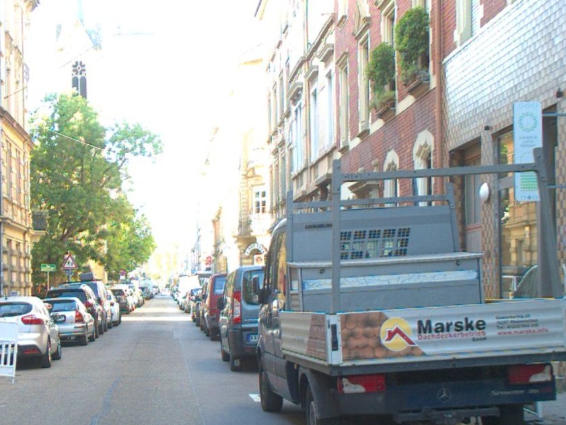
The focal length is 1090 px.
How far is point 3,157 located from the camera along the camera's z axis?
143ft

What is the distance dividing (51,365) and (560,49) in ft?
38.8

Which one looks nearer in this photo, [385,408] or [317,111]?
[385,408]

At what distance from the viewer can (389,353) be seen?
29.7ft

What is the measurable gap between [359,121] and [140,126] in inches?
1520

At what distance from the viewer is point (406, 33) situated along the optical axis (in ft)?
73.2

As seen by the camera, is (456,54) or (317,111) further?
(317,111)

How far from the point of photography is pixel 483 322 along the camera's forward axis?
29.9ft

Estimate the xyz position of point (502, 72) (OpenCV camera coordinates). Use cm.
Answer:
(333, -203, 1729)

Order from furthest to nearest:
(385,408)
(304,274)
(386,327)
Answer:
(304,274)
(385,408)
(386,327)

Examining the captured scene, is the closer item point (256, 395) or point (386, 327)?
point (386, 327)

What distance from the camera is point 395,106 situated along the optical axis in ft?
81.5

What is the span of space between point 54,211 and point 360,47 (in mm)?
39170

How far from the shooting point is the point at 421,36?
22.0 m

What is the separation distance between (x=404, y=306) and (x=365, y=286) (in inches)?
78.0

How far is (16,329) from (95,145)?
48.5 metres

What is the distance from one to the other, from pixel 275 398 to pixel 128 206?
61601 mm

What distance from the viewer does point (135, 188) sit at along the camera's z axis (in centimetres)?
7454

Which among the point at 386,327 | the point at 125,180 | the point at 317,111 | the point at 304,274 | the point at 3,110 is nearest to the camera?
the point at 386,327

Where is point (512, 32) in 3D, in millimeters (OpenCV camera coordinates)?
(3372, -2525, 16779)

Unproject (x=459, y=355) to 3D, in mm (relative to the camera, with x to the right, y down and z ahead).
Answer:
(1446, 1124, 9130)

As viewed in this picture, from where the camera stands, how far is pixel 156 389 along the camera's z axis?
626 inches

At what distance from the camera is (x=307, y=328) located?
34.5 ft
